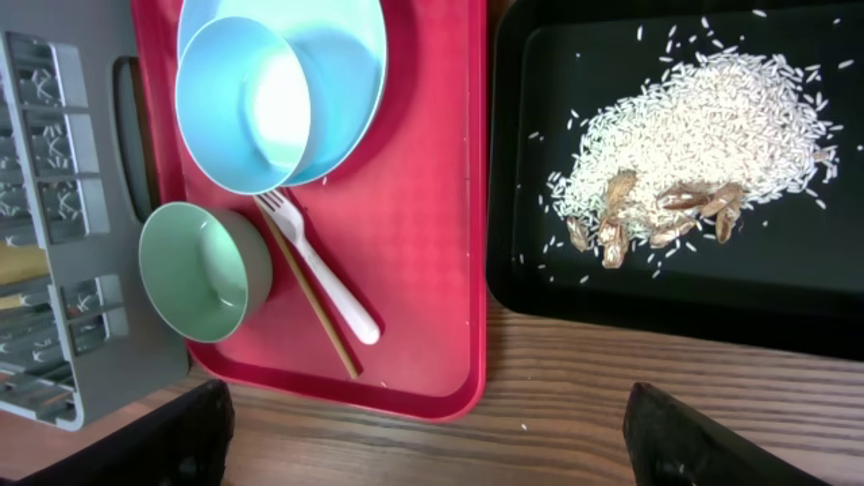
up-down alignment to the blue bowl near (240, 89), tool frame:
Up: 0.04 m
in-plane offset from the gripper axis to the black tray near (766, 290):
Right: 0.20 m; down: 0.06 m
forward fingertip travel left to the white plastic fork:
0.27 m
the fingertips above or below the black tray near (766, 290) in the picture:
Below
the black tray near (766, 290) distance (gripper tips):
0.26 m
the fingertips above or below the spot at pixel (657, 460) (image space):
Above
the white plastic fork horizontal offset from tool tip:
Left: 0.13 m
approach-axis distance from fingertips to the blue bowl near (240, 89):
0.30 m
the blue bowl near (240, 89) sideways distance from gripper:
Left: 0.15 m
